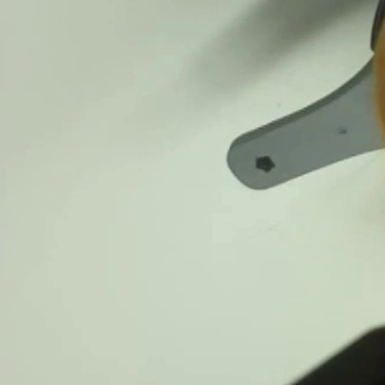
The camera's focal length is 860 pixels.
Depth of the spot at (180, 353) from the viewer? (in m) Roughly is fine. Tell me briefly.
In camera coordinates, the spot at (180, 353) has a depth of 0.49 meters.
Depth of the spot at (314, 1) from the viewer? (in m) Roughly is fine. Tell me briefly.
In camera coordinates, the spot at (314, 1) has a depth of 0.36 meters.
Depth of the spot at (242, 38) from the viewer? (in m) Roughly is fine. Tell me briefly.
In camera coordinates, the spot at (242, 38) has a depth of 0.38 meters.
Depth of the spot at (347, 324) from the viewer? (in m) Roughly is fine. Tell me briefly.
In camera coordinates, the spot at (347, 324) has a depth of 0.46 meters.
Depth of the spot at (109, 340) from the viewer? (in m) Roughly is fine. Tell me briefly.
In camera coordinates, the spot at (109, 340) has a depth of 0.49 meters.
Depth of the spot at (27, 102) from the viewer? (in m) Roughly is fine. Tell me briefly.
In camera coordinates, the spot at (27, 102) has a depth of 0.42 meters.
